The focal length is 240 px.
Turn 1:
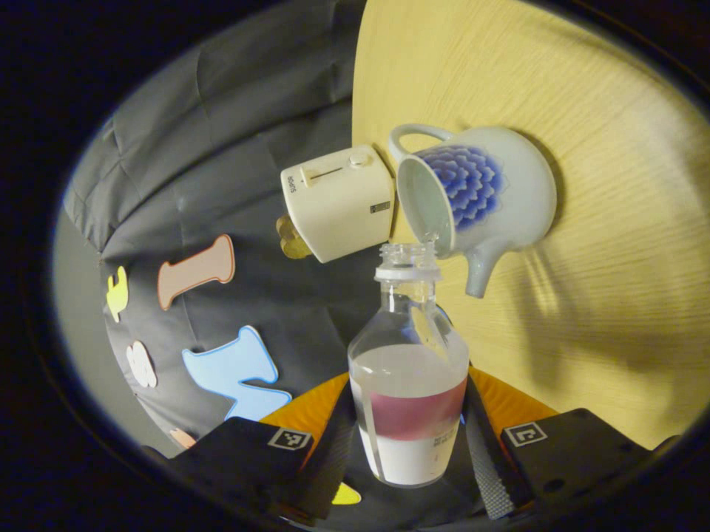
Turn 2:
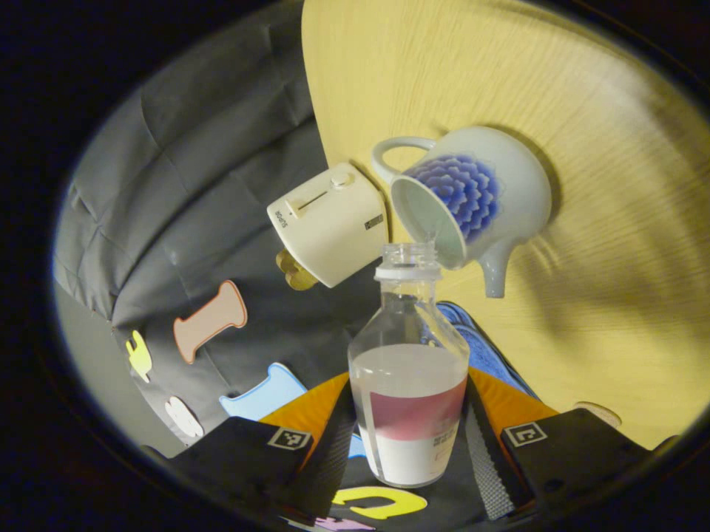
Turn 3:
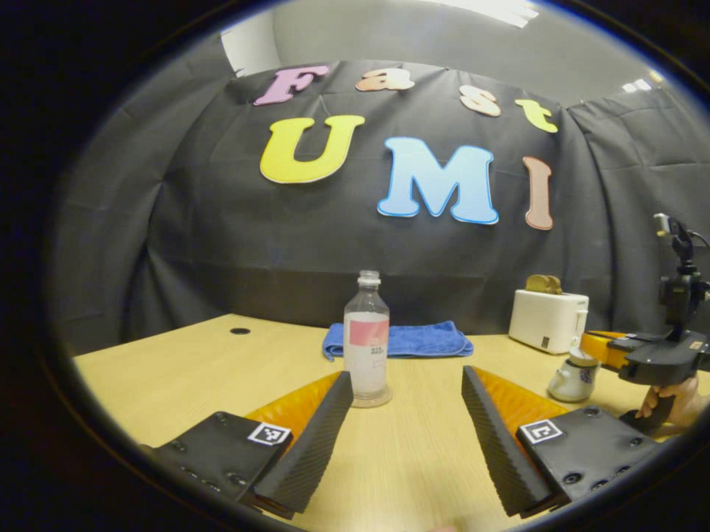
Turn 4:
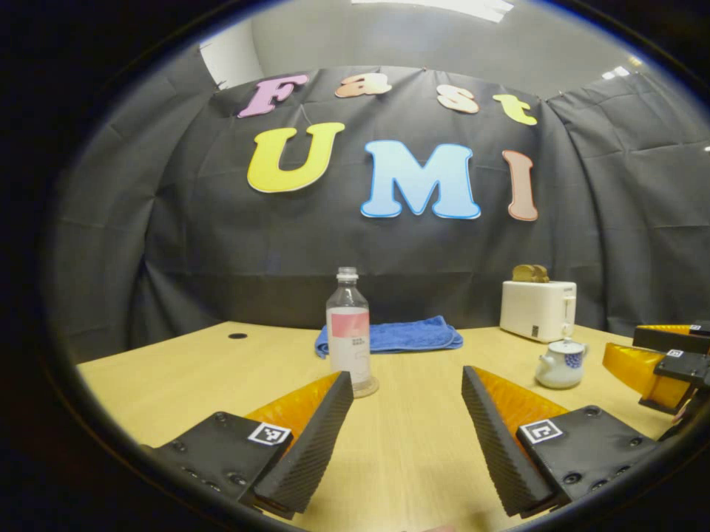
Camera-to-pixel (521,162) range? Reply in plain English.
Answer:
Maybe 0.683 meters.
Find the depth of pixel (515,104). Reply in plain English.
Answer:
Roughly 0.702 meters from the viewpoint.
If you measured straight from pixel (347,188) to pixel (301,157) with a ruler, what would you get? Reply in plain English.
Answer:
About 0.231 meters, straight-line.
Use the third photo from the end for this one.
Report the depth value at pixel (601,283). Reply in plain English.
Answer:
The depth is 0.090 meters.
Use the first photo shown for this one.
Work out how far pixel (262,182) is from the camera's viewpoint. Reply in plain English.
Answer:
0.452 meters, roughly.
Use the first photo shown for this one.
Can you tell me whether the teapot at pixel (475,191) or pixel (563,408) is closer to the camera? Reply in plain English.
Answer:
That's the teapot at pixel (475,191).
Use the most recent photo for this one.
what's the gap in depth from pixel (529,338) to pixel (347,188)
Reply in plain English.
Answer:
0.242 meters farther.
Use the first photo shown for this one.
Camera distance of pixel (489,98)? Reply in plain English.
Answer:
Somewhere near 0.099 meters.
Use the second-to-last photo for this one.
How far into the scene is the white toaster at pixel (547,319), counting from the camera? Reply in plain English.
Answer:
It's about 0.425 meters away.
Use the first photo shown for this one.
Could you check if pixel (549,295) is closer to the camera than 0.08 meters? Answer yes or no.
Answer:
no
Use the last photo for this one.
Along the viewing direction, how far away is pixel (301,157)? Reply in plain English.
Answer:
Close to 0.748 meters.
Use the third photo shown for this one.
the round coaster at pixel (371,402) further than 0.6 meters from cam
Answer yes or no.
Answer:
no
